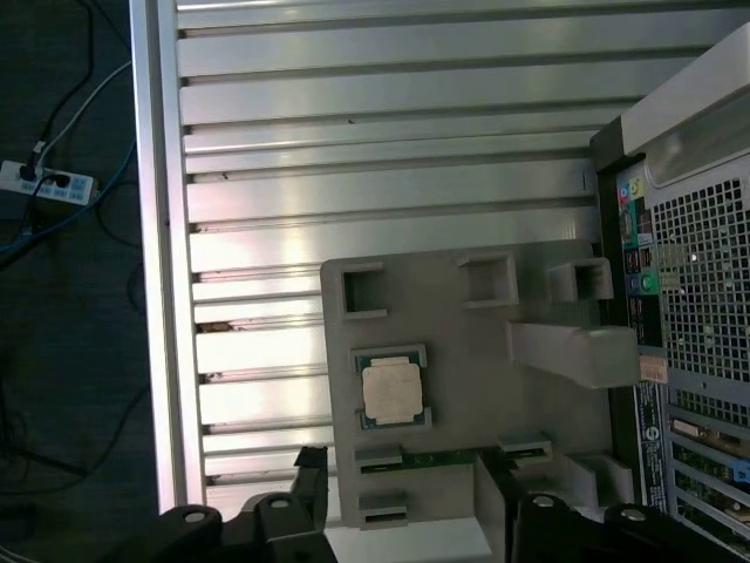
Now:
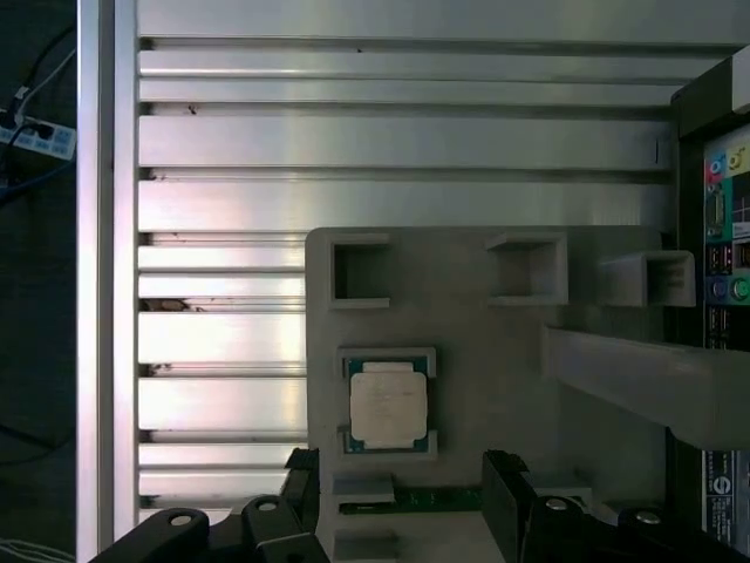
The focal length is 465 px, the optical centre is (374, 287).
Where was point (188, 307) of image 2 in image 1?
[232, 328]
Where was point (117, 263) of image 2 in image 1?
[177, 297]
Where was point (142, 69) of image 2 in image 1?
[186, 149]
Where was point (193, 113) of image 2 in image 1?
[227, 178]
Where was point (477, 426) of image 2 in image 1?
[462, 402]
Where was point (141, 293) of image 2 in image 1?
[196, 320]
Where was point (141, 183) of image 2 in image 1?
[191, 236]
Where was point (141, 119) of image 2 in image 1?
[188, 187]
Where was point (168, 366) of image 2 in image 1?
[220, 374]
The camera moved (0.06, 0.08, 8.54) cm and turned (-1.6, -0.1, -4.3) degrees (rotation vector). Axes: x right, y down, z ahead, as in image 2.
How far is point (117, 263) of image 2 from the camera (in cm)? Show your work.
Same point in image 1: (177, 297)
Lens distortion: small
Without the rotation = (177, 297) rotated by (1.6, 0.1, 4.3) degrees = (178, 269)
Shift in x = 178 - 117 = 61 px
Pixels from centre = 178 - 374 = -196 px
Depth = (focal length * move right - pixels from centre * move ahead) / shift = (465 * 0.06 - (-196) * 8.54) / 61 = (27.9 - (-1673.84)) / 61 = 1701.74 / 61 = 27.9 cm
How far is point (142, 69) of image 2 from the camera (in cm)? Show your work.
Same point in image 1: (186, 149)
Lens distortion: small
Without the rotation = (186, 149) rotated by (1.6, 0.1, 4.3) degrees = (197, 121)
Shift in x = 197 - 142 = 55 px
Pixels from centre = 197 - 374 = -177 px
Depth = (focal length * move right - pixels from centre * move ahead) / shift = (465 * 0.06 - (-177) * 8.54) / 55 = (27.9 - (-1511.58)) / 55 = 1539.48 / 55 = 28.0 cm
